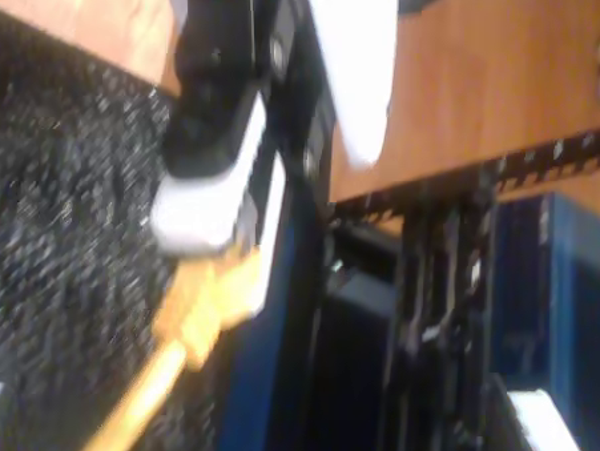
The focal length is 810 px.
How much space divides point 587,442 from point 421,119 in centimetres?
179.9

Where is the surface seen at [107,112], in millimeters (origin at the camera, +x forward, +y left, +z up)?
(574, 138, 81)

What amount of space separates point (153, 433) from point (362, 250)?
26.2cm

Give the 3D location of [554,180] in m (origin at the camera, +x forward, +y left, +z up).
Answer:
(0.605, -0.185, 0.033)

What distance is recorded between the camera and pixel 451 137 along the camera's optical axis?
2.35 m

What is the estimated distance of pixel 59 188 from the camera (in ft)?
1.77

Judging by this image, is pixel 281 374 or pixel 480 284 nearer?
pixel 480 284

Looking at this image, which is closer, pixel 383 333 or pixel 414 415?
pixel 414 415

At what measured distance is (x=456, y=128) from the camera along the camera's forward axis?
2.37 metres

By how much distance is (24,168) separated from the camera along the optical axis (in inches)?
20.71

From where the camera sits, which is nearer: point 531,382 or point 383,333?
point 531,382

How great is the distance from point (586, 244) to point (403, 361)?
0.15m

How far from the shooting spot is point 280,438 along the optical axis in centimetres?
64.1

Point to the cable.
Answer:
[125,430]

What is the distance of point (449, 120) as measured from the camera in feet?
7.72

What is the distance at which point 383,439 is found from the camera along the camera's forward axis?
0.56 meters

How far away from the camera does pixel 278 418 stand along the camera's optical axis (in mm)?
644

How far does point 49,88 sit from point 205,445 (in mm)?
278
